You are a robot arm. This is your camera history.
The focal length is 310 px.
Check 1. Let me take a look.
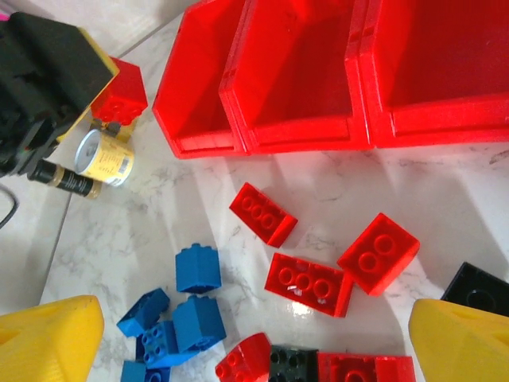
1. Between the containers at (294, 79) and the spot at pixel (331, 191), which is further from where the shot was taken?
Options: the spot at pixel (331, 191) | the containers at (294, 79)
the containers at (294, 79)
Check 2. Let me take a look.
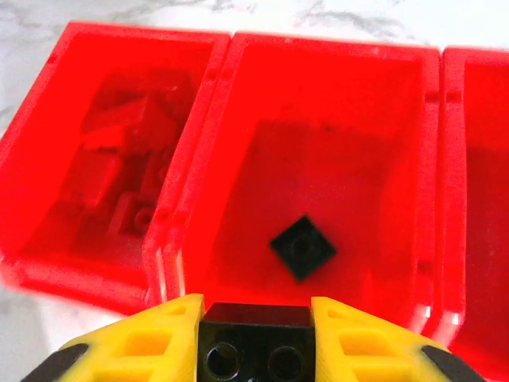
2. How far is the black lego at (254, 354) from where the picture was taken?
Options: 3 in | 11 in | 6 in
3 in
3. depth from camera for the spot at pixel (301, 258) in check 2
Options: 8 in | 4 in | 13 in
8 in
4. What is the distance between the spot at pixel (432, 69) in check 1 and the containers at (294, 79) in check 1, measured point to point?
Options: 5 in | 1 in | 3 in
5 in
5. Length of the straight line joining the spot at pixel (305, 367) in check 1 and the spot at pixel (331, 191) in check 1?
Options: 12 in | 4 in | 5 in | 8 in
5 in
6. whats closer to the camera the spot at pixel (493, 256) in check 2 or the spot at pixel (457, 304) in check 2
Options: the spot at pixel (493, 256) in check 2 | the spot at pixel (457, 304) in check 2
the spot at pixel (457, 304) in check 2
